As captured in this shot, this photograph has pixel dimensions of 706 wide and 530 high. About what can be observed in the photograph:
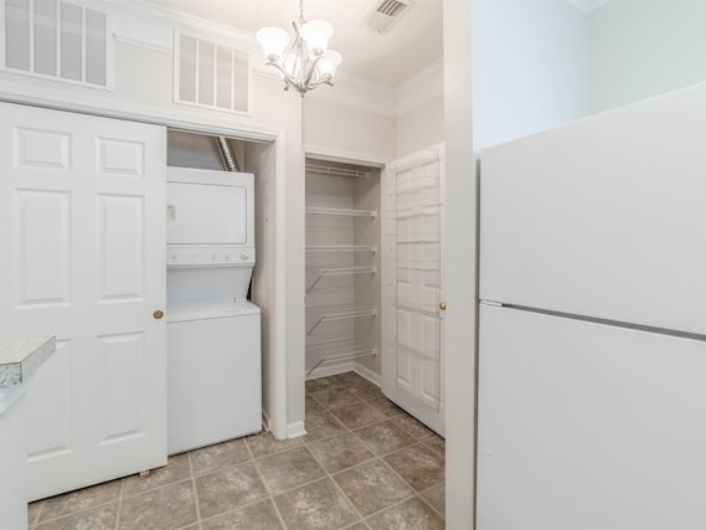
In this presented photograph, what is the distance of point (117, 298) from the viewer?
6.06 ft

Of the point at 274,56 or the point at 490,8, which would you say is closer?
the point at 490,8

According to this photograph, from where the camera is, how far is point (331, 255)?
357 cm

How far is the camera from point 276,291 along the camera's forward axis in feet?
7.57

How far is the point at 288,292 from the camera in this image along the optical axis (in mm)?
2360

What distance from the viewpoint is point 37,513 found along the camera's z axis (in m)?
1.62

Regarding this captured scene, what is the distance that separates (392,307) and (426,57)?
1969 millimetres

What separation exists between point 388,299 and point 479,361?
5.72 ft

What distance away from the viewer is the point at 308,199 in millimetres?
3470

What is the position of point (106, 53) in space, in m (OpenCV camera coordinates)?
(-1.37, -1.16, 1.76)

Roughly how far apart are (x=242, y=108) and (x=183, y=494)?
2.35 m

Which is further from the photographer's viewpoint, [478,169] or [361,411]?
[361,411]

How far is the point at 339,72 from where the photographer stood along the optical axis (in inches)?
102

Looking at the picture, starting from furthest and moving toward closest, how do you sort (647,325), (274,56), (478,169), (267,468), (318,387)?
(318,387) → (267,468) → (274,56) → (478,169) → (647,325)

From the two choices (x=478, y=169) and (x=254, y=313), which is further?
(x=254, y=313)

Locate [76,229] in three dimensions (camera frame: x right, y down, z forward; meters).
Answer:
(-1.52, -0.20, 1.74)

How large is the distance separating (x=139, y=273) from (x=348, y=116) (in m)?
1.95

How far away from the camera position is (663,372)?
0.76 metres

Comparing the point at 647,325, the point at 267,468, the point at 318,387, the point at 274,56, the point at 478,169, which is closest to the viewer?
the point at 647,325

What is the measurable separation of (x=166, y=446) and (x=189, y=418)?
7.4 inches

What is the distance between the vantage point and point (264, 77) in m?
2.21

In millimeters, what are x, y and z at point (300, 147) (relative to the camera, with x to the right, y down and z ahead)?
(-385, -859, 2367)

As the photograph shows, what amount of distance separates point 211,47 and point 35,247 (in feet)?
5.05
